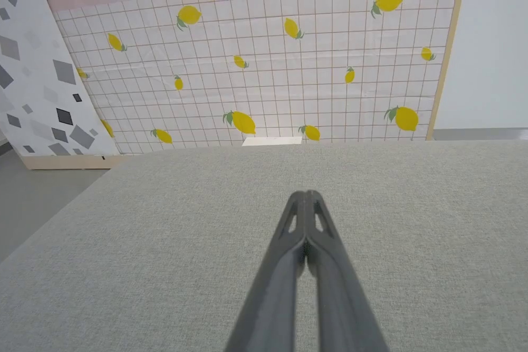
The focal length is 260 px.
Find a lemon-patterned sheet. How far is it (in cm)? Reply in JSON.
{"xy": [213, 73], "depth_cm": 88.1}
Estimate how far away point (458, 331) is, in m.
0.183
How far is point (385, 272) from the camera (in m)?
0.225
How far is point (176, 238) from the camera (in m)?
0.282
